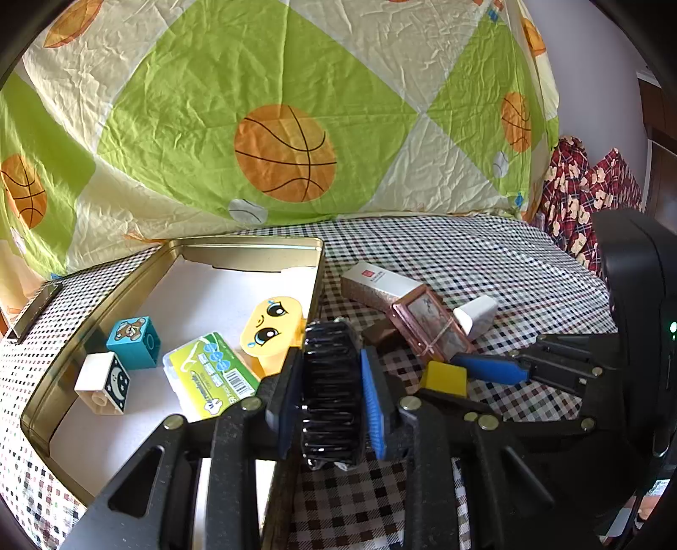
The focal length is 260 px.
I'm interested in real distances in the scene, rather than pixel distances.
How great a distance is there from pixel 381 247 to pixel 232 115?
0.291 metres

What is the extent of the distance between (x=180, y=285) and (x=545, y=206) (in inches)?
36.22

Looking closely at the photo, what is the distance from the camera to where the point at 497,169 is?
457 millimetres

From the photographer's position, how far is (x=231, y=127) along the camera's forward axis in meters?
0.291

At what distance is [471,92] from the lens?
0.346 meters

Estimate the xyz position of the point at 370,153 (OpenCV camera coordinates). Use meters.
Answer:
(0.064, -0.221, 0.377)

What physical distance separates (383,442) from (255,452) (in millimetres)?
39

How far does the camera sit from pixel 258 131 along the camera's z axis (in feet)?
1.012

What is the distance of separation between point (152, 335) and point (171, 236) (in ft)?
0.874

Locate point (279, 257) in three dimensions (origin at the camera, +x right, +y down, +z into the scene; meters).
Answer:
(-0.058, -0.035, 0.283)

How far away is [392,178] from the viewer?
0.415 m

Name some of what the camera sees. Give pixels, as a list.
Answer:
- red patterned fabric (588, 186)

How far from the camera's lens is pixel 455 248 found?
37.7cm

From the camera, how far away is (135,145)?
25.2 centimetres

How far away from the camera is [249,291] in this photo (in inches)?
10.45

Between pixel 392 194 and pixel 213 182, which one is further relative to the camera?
pixel 392 194

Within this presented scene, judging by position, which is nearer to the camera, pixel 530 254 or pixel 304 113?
pixel 304 113

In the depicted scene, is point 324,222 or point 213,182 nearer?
point 213,182
